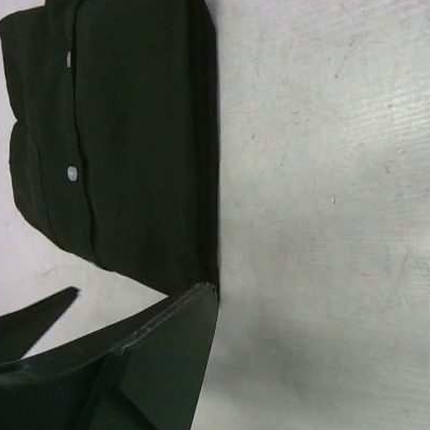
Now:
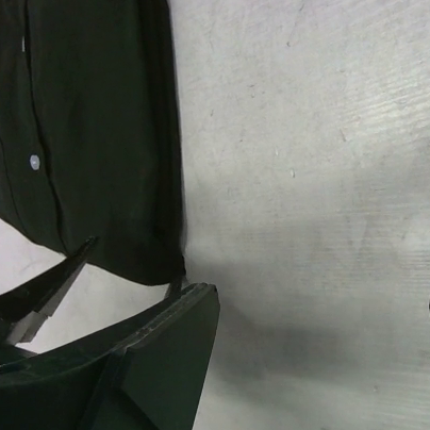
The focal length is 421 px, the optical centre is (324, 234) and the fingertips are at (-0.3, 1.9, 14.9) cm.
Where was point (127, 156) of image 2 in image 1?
[167, 173]
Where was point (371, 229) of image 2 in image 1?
[411, 258]
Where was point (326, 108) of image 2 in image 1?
[371, 139]
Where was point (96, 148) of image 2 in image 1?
[136, 164]
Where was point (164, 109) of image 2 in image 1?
[206, 129]
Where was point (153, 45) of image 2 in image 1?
[200, 68]
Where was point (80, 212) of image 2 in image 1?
[115, 224]
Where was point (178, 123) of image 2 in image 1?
[218, 144]
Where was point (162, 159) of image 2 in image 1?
[201, 177]
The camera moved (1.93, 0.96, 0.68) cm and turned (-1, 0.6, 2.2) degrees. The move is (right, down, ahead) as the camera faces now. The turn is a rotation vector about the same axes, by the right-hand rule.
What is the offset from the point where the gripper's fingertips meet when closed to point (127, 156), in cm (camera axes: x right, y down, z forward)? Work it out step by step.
Match in image 1: (167, 173)
Lens distortion: small
Without the rotation = (167, 173) rotated by (1, -0.6, -2.2) degrees = (159, 171)
Disparity in x = 159 - 127 = 32 px
Pixels from centre = 159 - 324 = -165 px
Depth = (focal length × move right - pixels from centre × move ahead) / disparity = (421 × 1.93 - (-165) × 0.68) / 32 = (812.53 - (-112.2)) / 32 = 924.73 / 32 = 28.9 cm
Right of the camera ≈ -13.7 cm
Down from the camera ≈ -5.4 cm
Offset = (right, down, depth) - fingertips = (-13.7, -5.4, 28.9) - (-0.3, 1.9, 14.9) = (-13.4, -7.3, 14.0) cm
If I closed now, would that point be between the fingertips? no
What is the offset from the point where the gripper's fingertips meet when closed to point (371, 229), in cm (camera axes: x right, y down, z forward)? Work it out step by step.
Match in image 1: (411, 258)
Lens distortion: small
Without the rotation = (411, 258) rotated by (1, -0.6, -2.2) degrees = (407, 247)
Disparity in x = 407 - 371 = 36 px
Pixels from centre = 407 - 324 = 83 px
Depth = (focal length × move right - pixels from centre × move ahead) / disparity = (421 × 1.93 - 83 × 0.68) / 36 = (812.53 - 56.44) / 36 = 756.09 / 36 = 21.0 cm
Right of the camera = (x - centre x) × depth / focal length = (371 - 324) × 21.0 / 421 = 2.3 cm
Down from the camera = (y - centre y) × depth / focal length = (229 - 234) × 21.0 / 421 = -0.2 cm
Offset = (right, down, depth) - fingertips = (2.3, -0.2, 21.0) - (-0.3, 1.9, 14.9) = (2.6, -2.1, 6.1) cm
If I closed now, would that point be between the fingertips? no
